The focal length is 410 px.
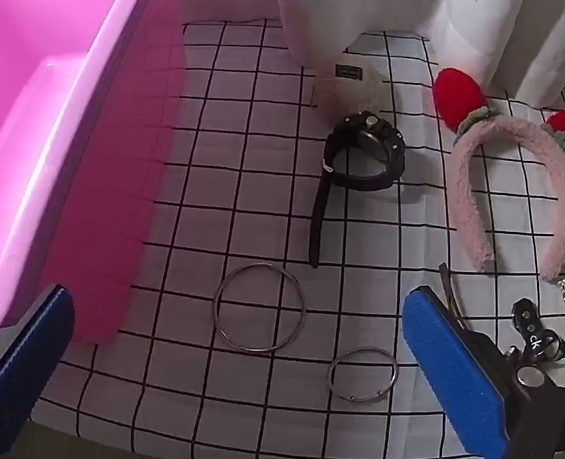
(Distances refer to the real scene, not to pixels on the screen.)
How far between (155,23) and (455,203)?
0.29 metres

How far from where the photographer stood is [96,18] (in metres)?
0.36

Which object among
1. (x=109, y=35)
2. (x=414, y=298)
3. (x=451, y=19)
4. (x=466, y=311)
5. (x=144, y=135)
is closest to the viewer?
(x=414, y=298)

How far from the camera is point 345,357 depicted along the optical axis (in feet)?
1.01

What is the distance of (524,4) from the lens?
0.31 meters

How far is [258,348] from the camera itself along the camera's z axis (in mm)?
309

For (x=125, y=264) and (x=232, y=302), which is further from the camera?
(x=232, y=302)

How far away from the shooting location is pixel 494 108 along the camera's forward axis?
39.4 cm

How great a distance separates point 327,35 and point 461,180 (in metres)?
0.20

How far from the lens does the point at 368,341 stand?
312 mm

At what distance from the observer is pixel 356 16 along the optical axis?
397 mm

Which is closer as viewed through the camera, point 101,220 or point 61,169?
point 61,169

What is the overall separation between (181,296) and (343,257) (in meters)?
0.14

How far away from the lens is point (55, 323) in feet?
0.30

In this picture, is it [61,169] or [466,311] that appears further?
[466,311]

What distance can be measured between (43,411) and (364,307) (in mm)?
279

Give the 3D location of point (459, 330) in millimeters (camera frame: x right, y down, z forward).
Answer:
(43, 25, 91)

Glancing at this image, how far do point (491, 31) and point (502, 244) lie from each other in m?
0.20

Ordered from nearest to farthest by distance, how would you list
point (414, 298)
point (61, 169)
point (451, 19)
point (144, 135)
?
point (414, 298), point (61, 169), point (144, 135), point (451, 19)

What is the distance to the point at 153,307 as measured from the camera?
318mm

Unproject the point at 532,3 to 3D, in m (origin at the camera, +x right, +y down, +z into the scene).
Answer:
(0.250, -0.203, 0.296)

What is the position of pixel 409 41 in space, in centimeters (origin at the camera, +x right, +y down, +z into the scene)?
(15.4, -21.3, 42.7)

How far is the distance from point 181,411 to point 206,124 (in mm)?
261
